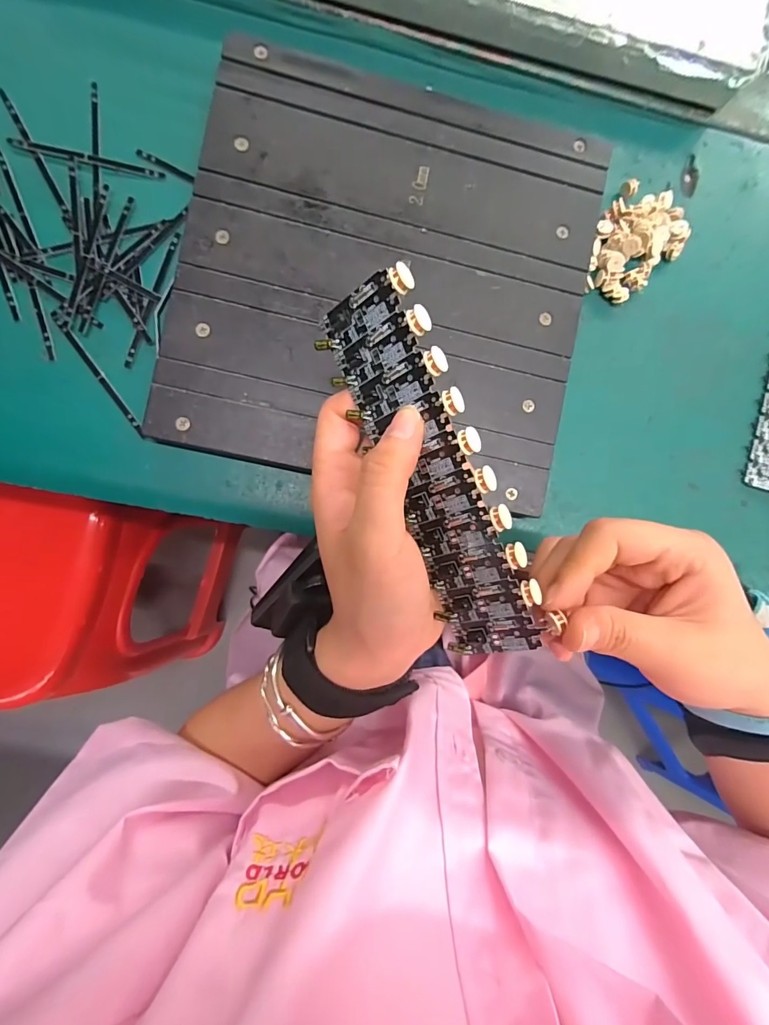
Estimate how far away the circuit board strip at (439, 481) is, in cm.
16.8
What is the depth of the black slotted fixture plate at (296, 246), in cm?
24.5
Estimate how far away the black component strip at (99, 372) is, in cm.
23.6
